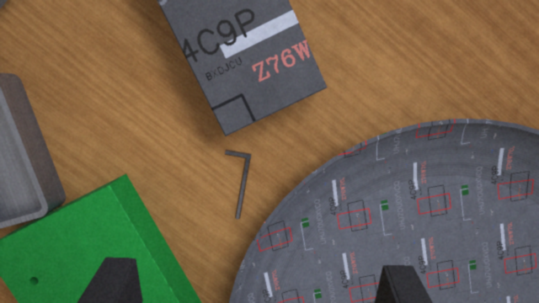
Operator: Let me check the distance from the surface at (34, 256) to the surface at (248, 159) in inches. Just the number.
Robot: 5.1
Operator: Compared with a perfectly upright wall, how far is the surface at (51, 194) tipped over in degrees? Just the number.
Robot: 0
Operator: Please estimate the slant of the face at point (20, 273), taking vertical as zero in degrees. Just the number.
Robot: 90
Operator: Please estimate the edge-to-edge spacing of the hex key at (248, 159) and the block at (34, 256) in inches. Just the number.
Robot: 1.8
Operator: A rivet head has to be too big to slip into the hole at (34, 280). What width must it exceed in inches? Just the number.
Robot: 0.2
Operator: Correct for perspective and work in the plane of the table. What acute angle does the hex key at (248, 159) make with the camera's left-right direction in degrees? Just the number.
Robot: 80
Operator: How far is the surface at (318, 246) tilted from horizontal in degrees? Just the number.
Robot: 0
